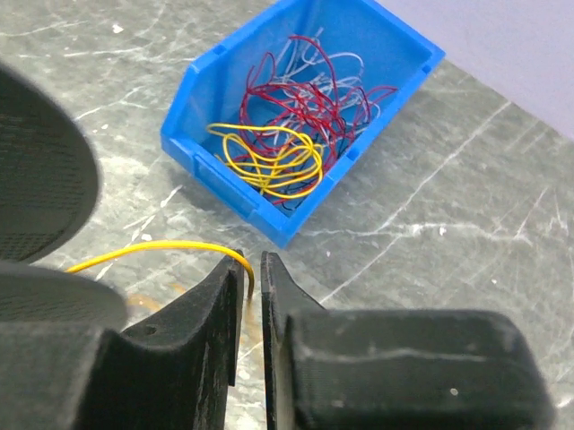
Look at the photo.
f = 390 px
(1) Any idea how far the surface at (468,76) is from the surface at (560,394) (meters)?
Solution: Roughly 0.41 meters
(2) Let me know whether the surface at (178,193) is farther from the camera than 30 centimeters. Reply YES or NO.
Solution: YES
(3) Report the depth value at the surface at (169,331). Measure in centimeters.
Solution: Roughly 7 centimeters
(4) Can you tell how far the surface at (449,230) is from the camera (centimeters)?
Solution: Roughly 45 centimeters
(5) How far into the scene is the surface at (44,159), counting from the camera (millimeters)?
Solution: Roughly 137 millimeters
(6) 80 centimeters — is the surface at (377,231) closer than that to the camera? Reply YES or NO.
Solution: YES
